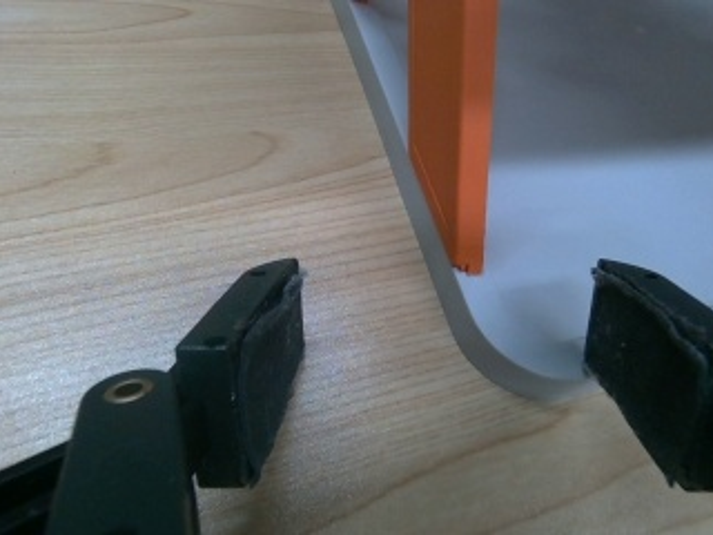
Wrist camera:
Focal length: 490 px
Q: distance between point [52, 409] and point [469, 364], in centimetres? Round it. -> Roughly 9 centimetres
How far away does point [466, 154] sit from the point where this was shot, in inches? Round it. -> Roughly 4 inches
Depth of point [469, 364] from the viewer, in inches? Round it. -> Roughly 4 inches
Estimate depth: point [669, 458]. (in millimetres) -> Roughly 67 millimetres
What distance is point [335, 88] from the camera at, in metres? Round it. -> Roughly 0.16 metres
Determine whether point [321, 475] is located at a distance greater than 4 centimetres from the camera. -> Yes
